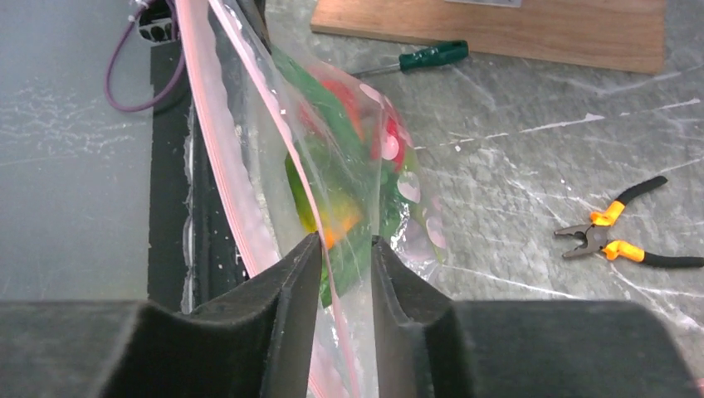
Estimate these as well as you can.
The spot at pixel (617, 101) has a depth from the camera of 427 millimeters.
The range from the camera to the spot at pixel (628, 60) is 432 millimeters.
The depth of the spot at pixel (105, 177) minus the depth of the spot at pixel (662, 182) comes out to 74 millimeters.
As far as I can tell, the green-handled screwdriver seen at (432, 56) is 448 millimeters from the camera.
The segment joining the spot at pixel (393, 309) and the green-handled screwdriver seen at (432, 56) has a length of 432 millimeters.
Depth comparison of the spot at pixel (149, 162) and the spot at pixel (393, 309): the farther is the spot at pixel (149, 162).
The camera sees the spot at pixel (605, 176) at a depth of 402 millimeters.
